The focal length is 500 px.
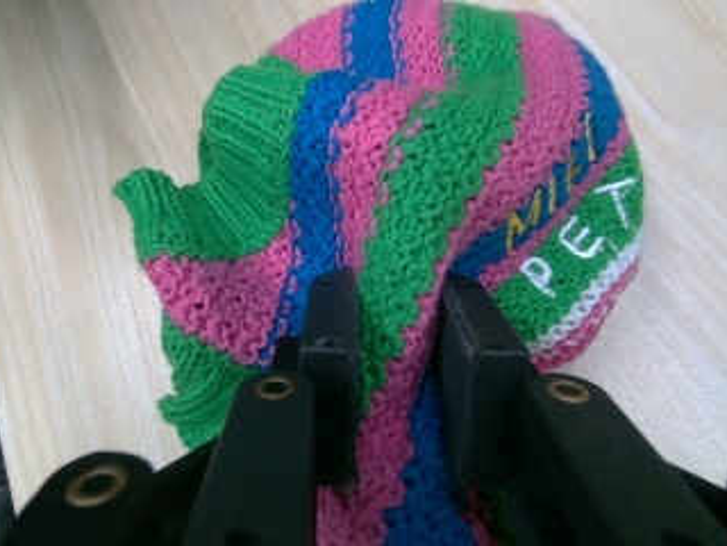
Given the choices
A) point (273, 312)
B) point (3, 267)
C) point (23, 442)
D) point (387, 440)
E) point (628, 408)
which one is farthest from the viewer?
point (3, 267)

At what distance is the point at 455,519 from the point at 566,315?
4.7cm

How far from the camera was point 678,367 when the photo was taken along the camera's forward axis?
0.131m

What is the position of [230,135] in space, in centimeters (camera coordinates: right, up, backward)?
(-3.1, 3.2, -11.4)

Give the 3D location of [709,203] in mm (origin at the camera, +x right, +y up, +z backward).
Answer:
(97, 19, -142)

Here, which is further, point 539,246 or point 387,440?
point 539,246

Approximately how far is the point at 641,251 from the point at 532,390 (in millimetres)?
93

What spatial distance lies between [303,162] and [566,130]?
5.2 cm

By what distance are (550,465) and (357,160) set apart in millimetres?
61

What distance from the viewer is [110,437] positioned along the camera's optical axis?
14.9 centimetres

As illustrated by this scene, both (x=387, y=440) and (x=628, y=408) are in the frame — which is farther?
(x=628, y=408)

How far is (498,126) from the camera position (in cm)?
9.2

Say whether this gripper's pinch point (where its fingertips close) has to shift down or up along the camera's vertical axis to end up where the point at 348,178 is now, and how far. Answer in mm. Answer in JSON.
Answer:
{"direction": "up", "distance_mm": 25}

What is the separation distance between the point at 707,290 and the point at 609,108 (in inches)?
2.58

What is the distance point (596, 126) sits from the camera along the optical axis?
0.331 feet

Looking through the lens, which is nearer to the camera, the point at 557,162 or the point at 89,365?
the point at 557,162

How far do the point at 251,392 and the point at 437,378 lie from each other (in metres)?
0.038

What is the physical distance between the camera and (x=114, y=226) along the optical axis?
17.0 cm

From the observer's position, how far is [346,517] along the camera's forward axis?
8.1 centimetres

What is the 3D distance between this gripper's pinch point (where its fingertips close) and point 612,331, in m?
0.068

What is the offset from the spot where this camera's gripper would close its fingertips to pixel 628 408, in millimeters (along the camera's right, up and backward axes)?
(65, -29, -18)

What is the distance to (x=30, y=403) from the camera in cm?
15.6

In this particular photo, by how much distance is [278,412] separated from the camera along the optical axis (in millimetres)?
62

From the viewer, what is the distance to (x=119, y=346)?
0.157 m

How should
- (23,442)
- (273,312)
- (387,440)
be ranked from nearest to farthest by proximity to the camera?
(387,440) → (273,312) → (23,442)

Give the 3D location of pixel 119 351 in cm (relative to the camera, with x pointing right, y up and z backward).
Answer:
(-7.9, -2.5, -15.7)

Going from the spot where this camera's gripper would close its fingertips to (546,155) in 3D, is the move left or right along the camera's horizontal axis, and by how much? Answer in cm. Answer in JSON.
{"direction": "right", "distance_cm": 3.1}
